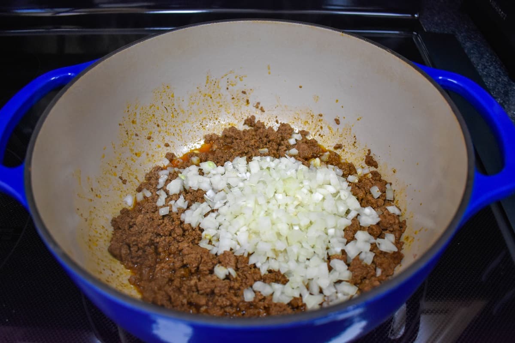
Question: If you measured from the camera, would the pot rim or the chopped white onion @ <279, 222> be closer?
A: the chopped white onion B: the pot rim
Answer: B

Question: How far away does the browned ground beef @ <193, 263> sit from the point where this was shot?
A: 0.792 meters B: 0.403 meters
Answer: B

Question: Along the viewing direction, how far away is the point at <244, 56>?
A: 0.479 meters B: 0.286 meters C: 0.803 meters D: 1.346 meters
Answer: A

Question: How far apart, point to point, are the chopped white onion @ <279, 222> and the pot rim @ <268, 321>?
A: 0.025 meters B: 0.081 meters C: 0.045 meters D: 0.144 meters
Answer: D

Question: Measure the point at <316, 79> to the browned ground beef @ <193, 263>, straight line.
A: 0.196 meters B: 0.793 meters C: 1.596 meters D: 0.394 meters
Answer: A

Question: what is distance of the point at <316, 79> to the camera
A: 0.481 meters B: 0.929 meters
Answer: A

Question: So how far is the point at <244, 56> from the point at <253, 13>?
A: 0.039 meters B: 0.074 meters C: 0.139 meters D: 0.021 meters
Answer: B

